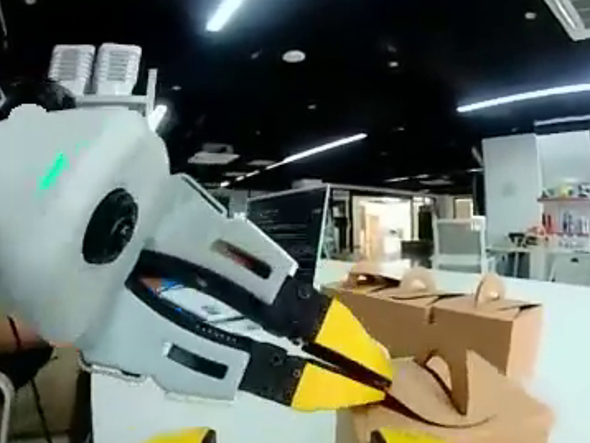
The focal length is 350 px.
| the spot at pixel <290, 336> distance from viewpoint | 5 in |
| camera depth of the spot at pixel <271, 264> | 6 in |
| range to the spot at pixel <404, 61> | 129 in |
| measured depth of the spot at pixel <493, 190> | 186 in |
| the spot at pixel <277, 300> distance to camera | 6 in |
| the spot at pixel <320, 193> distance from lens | 31 in |
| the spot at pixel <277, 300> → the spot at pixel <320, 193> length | 26 in |
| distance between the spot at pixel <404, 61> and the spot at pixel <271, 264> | 148 in |
